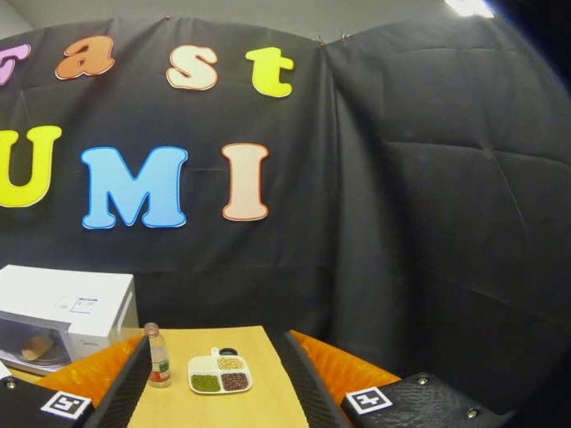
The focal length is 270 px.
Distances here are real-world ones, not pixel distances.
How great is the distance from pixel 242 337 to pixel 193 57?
3.589ft

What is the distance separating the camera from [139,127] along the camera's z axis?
68.6 centimetres

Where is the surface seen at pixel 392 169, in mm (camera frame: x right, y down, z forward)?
(316, -145, 702)

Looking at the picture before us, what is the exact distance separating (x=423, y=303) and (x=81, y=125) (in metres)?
1.172

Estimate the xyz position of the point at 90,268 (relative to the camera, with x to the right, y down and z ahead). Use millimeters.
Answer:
(-622, 200, 653)

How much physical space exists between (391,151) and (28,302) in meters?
0.998

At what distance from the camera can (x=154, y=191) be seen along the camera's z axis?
73.7 cm

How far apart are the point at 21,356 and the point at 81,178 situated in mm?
629

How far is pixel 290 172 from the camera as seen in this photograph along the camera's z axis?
0.943 m

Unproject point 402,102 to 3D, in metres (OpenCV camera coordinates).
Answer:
(0.362, -0.358, 0.641)

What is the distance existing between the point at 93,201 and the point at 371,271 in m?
0.903

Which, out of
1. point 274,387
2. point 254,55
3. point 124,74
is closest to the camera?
point 274,387

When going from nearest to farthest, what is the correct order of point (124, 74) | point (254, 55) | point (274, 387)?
1. point (274, 387)
2. point (124, 74)
3. point (254, 55)

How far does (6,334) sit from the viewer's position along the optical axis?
304 mm

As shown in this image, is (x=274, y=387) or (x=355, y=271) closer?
(x=274, y=387)

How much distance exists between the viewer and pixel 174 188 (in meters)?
0.767

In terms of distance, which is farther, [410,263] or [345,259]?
[345,259]

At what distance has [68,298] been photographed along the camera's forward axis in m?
0.376

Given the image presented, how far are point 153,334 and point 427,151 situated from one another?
0.807 meters

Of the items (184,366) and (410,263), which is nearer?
(184,366)

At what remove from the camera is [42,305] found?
1.043 ft

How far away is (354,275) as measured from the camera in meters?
0.811

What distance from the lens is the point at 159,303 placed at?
774 millimetres
